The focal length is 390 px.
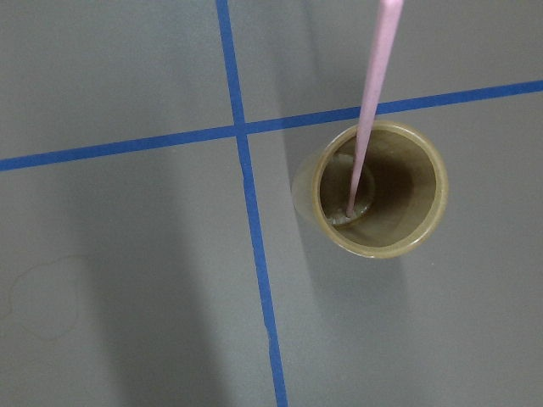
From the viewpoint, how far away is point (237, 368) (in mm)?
363

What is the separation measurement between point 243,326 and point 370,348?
0.121m

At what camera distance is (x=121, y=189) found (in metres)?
0.350

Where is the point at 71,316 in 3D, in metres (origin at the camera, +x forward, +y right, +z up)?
(0.354, -0.182, -0.104)

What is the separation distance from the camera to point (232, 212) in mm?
355

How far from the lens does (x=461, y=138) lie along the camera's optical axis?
0.361 meters

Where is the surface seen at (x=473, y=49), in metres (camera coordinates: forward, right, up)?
(0.357, 0.184, 0.139)

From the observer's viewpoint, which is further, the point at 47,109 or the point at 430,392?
the point at 430,392

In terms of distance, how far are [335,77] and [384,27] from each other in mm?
207

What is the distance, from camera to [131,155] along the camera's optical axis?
34.9 centimetres

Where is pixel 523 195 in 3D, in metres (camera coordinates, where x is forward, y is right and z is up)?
(0.366, 0.234, 0.006)

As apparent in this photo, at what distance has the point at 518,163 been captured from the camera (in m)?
0.365

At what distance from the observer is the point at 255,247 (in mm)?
358

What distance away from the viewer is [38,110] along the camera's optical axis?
0.343 metres

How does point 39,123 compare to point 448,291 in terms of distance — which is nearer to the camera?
point 39,123

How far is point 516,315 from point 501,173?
136mm

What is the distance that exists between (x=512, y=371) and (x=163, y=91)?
41.8cm

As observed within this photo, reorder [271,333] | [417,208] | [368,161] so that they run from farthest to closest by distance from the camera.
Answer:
[271,333], [368,161], [417,208]

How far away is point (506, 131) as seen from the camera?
0.363 meters

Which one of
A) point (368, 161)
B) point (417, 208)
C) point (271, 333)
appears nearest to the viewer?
point (417, 208)

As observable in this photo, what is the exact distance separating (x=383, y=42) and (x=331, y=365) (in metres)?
0.301

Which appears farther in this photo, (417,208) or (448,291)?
(448,291)

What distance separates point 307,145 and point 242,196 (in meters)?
0.075
